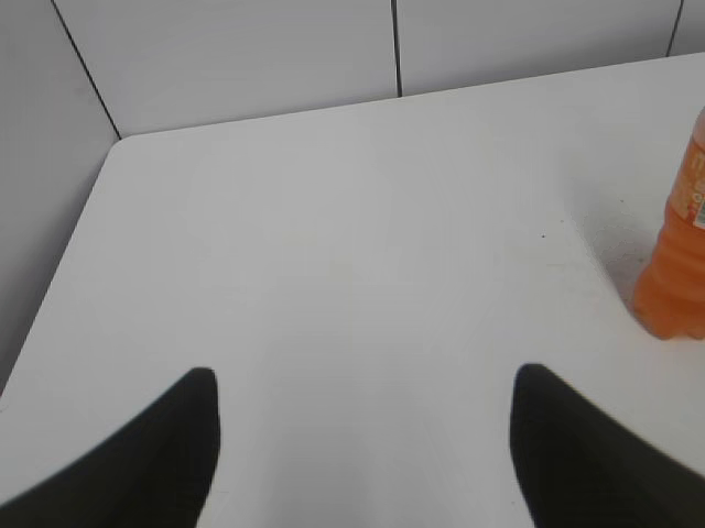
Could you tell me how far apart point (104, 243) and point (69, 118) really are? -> 17.0 cm
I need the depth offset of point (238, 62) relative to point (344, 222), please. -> 12.7 cm
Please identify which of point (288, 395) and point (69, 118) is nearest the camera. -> point (288, 395)
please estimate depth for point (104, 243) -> 57.4 cm
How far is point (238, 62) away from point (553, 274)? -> 45.1 cm
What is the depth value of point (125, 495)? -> 7.5 cm
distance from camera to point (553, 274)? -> 45.3 cm
